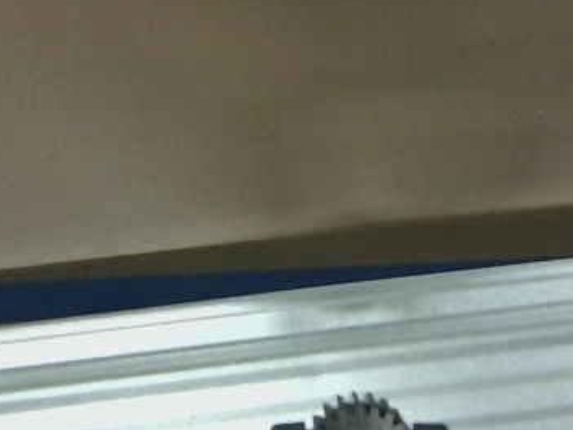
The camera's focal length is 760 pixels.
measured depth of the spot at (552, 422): 19.5 centimeters.
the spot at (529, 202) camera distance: 18.2 centimeters.
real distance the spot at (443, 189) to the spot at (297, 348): 5.2 centimeters.
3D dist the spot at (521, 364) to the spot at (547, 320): 1.3 centimeters.
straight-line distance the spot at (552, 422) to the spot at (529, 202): 5.9 centimeters.
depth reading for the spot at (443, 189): 18.0 centimeters.
